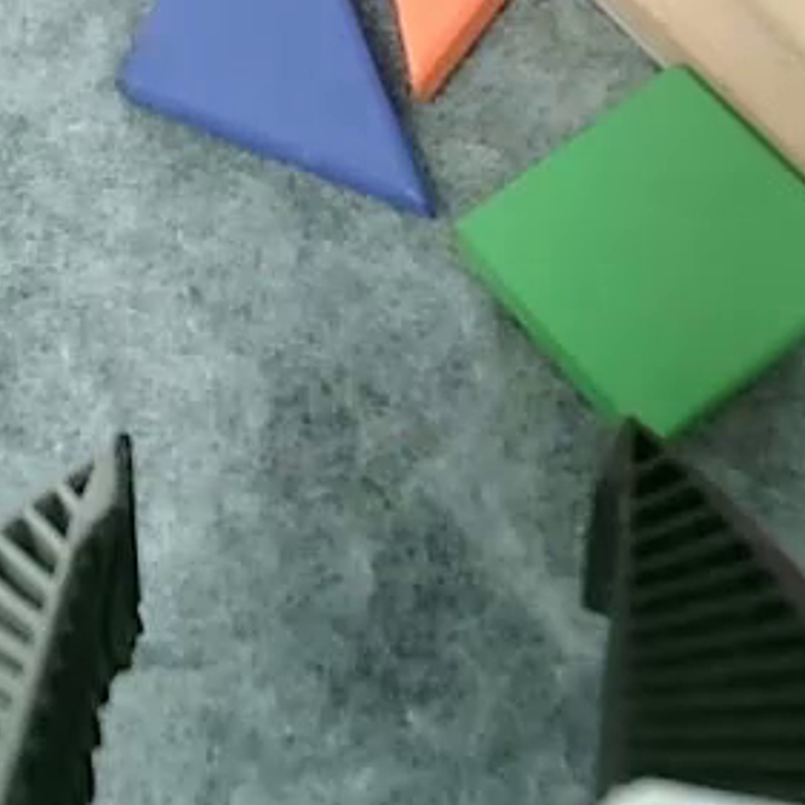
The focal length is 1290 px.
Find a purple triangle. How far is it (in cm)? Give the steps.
Pixel: (276, 24)
Edge pixels: (126, 97), (356, 1)
Size in the image = √((356 − 126)² + (97 − 1)²) = 249 px
Real size ≈ 3.4 cm
Distance = focal length × real size ÷ size in the image = 1290 × 3.4 ÷ 249 = 17.6 cm
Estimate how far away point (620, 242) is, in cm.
15.4
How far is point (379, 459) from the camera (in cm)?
16.1
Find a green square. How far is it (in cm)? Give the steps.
Pixel: (674, 250)
Edge pixels: (541, 354), (783, 161)
Size in the image = √((783 − 541)² + (354 − 161)²) = 310 px
Real size ≈ 3.7 cm
Distance = focal length × real size ÷ size in the image = 1290 × 3.7 ÷ 310 = 15.4 cm
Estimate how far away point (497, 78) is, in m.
0.175
